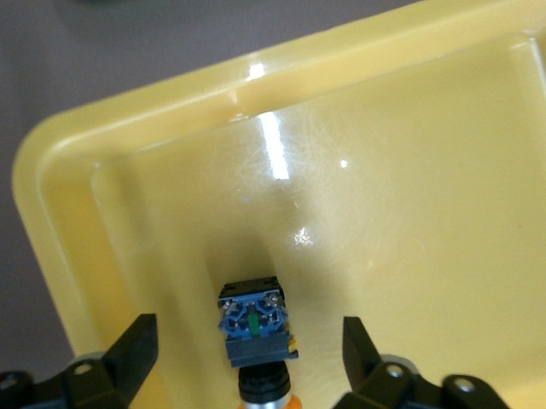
How far is the spot at [488, 377] from where the picture was taken? (in metres)
0.211 m

At what distance from the camera does the spot at [204, 331] appear? (in metres)
0.201 m

Please verify whether the lens is less than 0.28 m from the spot at [99, 28].
Yes

Please determine how far apart the spot at [454, 306] and the spot at [69, 67] are. (in metres)
0.272 m

